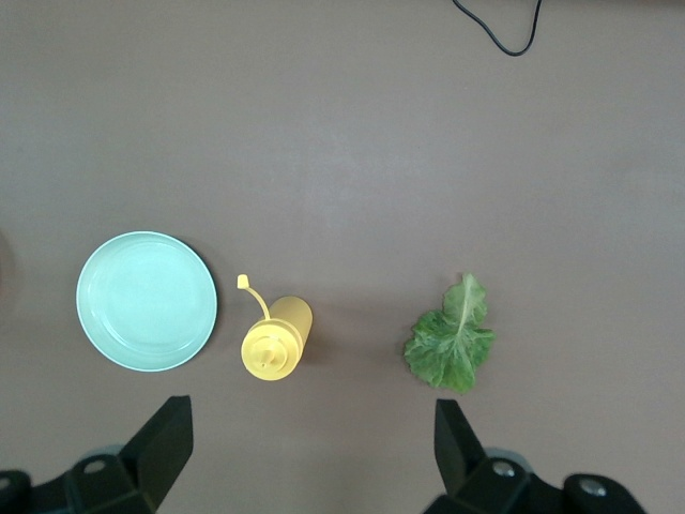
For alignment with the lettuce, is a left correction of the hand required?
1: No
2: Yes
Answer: 1
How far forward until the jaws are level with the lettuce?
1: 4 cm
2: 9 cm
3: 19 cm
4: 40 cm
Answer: 4
